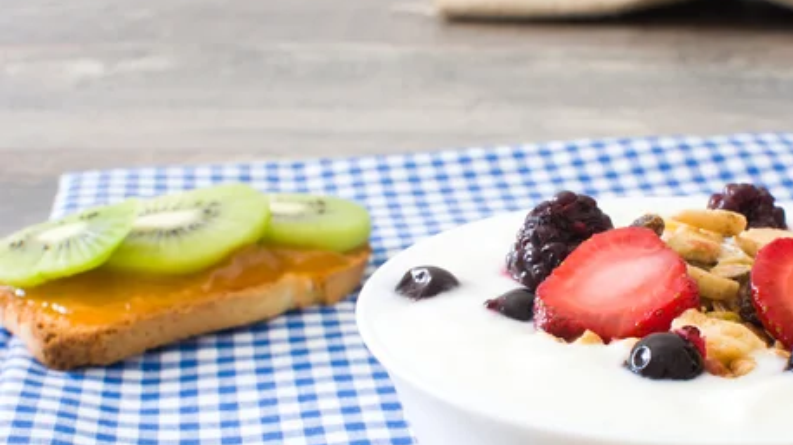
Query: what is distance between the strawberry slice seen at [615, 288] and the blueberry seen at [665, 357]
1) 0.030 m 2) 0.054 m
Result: 1) 0.030 m
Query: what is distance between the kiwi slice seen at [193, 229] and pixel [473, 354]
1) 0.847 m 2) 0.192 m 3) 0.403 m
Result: 2) 0.192 m
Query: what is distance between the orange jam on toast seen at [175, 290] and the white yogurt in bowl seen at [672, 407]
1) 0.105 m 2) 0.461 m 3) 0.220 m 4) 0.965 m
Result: 3) 0.220 m
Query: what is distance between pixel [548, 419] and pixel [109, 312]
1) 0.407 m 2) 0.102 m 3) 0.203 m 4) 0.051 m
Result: 3) 0.203 m
